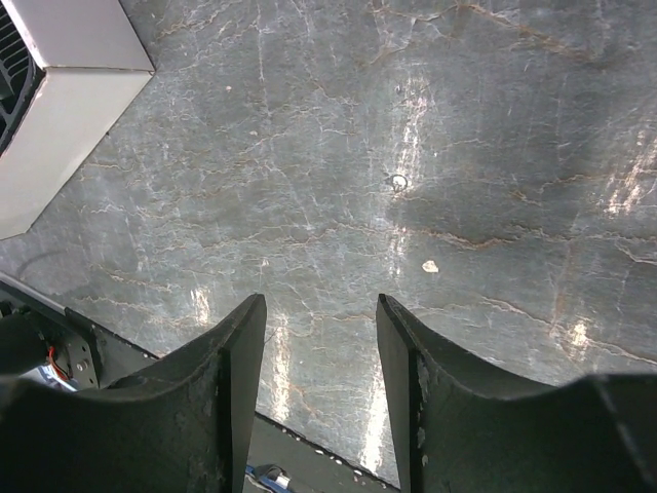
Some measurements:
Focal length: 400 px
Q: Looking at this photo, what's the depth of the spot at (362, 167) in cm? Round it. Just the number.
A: 18
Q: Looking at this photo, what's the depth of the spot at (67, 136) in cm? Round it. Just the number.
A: 25
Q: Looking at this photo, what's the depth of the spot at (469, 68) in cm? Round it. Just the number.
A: 15
